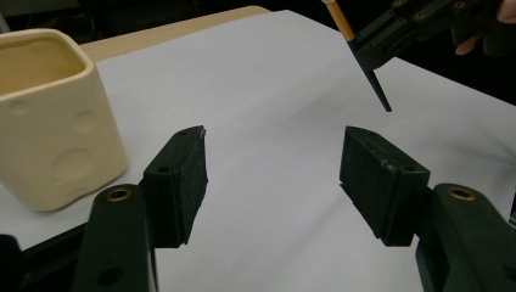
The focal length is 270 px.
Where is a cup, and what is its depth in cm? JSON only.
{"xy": [63, 153], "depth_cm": 18.3}
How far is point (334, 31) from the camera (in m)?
0.55
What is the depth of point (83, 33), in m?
1.66
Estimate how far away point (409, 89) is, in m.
0.42
